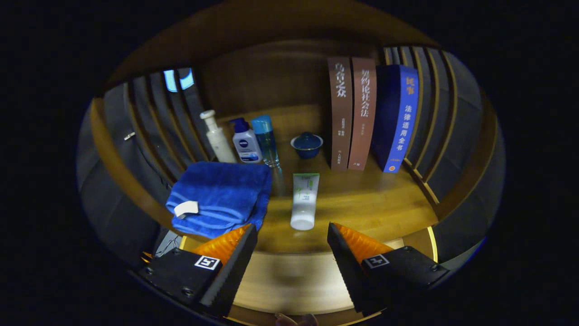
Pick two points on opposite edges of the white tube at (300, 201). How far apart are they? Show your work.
True size ≈ 3.6 cm
Edges: (292, 201), (316, 202)
Size in the image = √((316 − 292)² + (202 − 201)²) = 24 px
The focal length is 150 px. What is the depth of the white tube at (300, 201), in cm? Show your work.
Distance from the camera = focal length × true size / size in the image = 150 × 3.6 / 24 = 22.5 cm
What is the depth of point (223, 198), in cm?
20.1
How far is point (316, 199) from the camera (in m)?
0.255
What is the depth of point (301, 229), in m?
0.201
